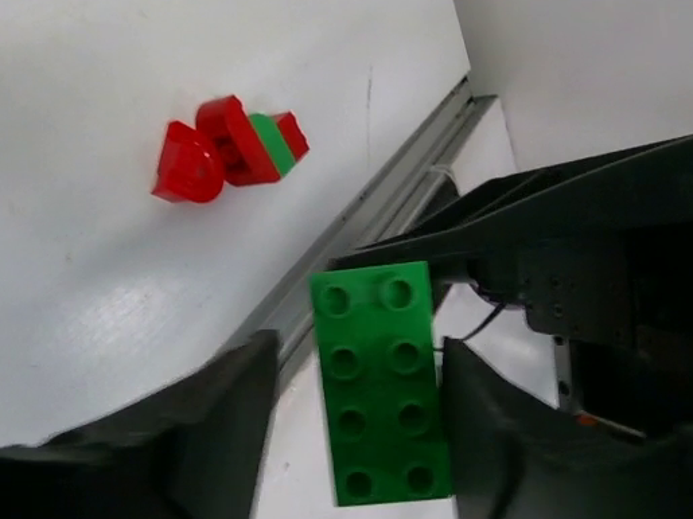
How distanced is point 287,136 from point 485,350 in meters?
0.45

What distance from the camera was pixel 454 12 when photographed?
0.64 meters

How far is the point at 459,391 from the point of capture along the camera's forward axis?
9.7 centimetres

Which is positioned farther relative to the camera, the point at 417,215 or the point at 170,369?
the point at 417,215

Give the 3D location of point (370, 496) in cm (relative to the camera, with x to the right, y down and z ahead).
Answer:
(0.6, 6.3, 13.6)

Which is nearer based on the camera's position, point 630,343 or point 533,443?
point 533,443

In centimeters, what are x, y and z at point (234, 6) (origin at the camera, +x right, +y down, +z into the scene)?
(-7.6, -17.4, 37.5)

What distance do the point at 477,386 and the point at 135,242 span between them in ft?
0.86

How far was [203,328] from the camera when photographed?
1.157 ft

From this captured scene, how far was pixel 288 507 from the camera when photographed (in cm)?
40.4

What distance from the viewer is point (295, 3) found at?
424mm

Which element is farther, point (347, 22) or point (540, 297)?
point (347, 22)

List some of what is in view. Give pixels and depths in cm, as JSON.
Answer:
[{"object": "metal rail", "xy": [404, 187], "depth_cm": 56.6}]

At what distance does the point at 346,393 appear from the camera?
13.8cm

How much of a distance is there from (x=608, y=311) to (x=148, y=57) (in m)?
0.29

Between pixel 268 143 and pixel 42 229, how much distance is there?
0.14m

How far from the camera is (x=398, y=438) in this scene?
136 mm

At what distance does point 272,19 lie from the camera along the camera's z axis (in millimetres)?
404
